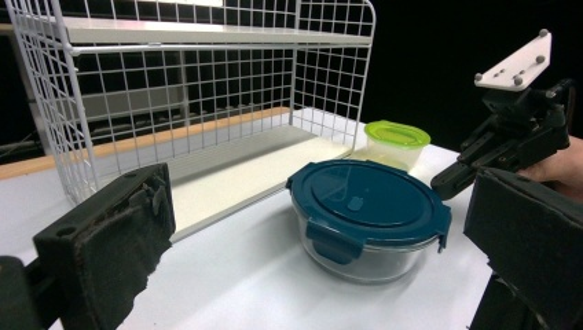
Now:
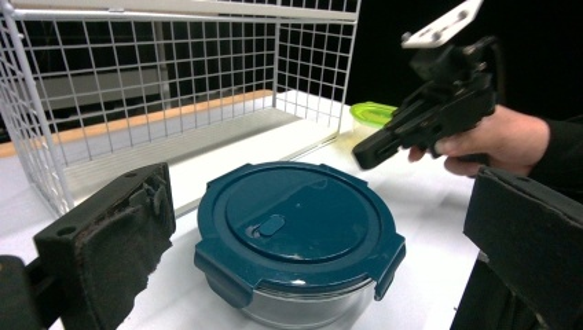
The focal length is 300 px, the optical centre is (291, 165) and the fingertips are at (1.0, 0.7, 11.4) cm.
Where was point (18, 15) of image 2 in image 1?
[75, 52]
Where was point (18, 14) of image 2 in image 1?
[75, 51]
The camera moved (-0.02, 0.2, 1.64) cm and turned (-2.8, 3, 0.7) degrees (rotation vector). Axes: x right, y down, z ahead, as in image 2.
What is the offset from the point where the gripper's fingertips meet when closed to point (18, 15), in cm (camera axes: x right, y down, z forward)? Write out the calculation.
Same point in image 1: (75, 52)
Lens distortion: small, but there's too little parallax to triangulate reliably
Depth by eye ≈ 16.5 cm
Right of the camera = (x - centre x) × depth / focal length = (18 - 291) × 16.5 / 300 = -15.0 cm
Down from the camera = (y - centre y) × depth / focal length = (15 - 165) × 16.5 / 300 = -8.2 cm
From the fingertips = (right, down, depth) - fingertips = (-15.0, -8.2, 16.5) - (1.0, 0.7, 11.4) = (-16.0, -8.9, 5.1) cm
Between the fingers? no
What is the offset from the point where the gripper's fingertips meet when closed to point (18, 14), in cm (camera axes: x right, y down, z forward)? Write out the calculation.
Same point in image 1: (75, 51)
Lens distortion: small, but there's too little parallax to triangulate reliably
Depth by eye ≈ 16.5 cm
Right of the camera = (x - centre x) × depth / focal length = (18 - 291) × 16.5 / 300 = -15.0 cm
Down from the camera = (y - centre y) × depth / focal length = (14 - 165) × 16.5 / 300 = -8.3 cm
From the fingertips = (right, down, depth) - fingertips = (-15.0, -8.3, 16.5) - (1.0, 0.7, 11.4) = (-16.0, -9.0, 5.1) cm
Between the fingers? no
